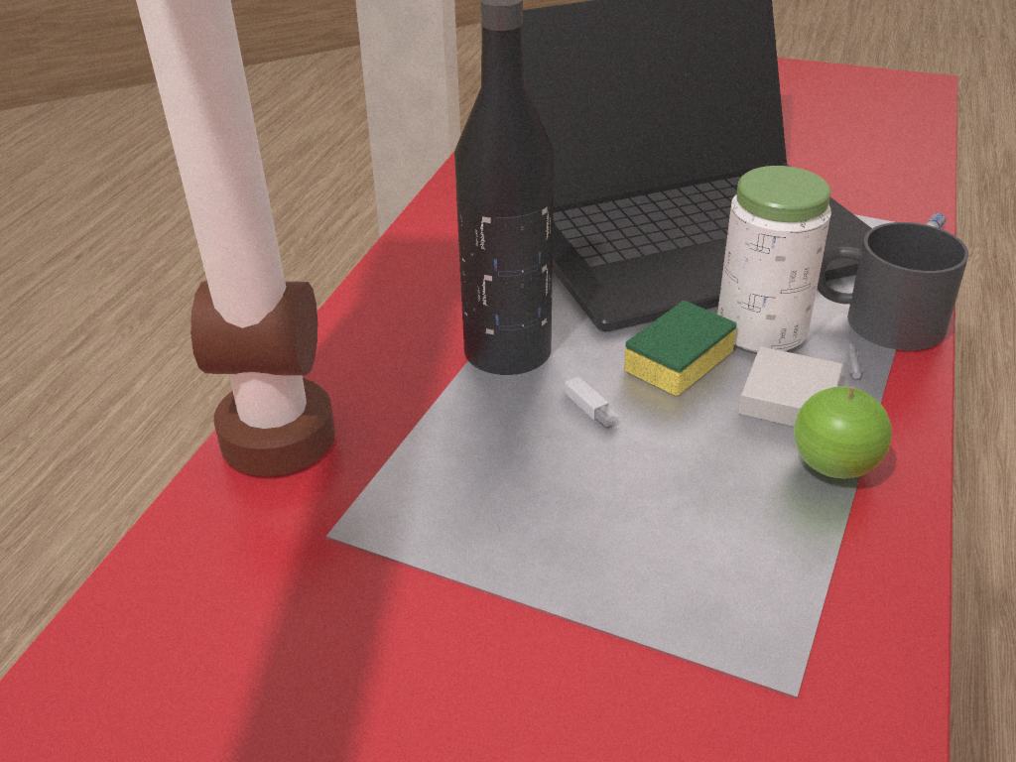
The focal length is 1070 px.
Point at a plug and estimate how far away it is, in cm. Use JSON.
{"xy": [590, 401], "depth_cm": 84.8}
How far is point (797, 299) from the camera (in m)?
0.879
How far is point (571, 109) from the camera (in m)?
1.091
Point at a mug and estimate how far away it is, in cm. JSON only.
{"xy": [901, 293], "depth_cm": 88.6}
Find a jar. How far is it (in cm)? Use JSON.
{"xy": [774, 256], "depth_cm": 85.2}
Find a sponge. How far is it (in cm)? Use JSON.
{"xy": [680, 347], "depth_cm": 87.3}
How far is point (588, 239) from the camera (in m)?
1.050
